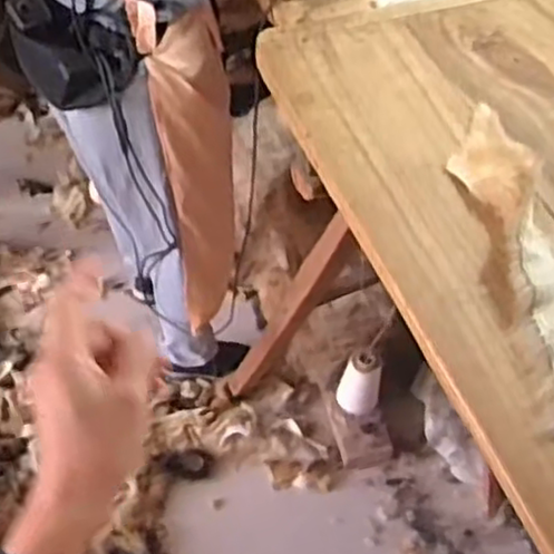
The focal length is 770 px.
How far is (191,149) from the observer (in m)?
1.222

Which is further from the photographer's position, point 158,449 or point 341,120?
point 158,449

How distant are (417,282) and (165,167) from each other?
0.615m

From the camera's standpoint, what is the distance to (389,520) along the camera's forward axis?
1604mm

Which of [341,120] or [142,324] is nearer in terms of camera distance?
[341,120]

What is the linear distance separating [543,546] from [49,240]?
1693mm

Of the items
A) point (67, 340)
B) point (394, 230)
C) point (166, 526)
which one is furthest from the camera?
point (166, 526)

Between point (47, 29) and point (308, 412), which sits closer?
point (47, 29)

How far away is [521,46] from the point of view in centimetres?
99.0

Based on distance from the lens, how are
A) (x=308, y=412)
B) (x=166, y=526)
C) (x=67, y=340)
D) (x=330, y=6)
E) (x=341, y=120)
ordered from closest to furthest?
(x=67, y=340) < (x=341, y=120) < (x=330, y=6) < (x=166, y=526) < (x=308, y=412)

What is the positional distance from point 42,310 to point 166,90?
965 millimetres

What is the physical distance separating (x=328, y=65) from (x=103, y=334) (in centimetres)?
57.7

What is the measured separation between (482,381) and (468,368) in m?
0.018

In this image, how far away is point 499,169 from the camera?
820mm

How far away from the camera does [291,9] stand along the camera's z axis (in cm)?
107.5

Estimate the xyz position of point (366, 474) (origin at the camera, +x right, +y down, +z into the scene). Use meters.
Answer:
(0.199, 0.441, 1.669)

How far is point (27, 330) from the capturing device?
6.274 feet

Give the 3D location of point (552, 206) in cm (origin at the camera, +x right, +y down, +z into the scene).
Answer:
(30.0, -7.6, 83.9)

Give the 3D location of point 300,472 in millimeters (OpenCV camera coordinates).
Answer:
(52, 432, 1659)

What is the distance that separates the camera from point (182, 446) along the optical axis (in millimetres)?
1669

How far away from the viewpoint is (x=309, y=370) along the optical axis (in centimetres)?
180.6

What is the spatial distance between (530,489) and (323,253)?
0.709 m

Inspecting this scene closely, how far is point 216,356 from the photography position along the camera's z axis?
5.845 feet
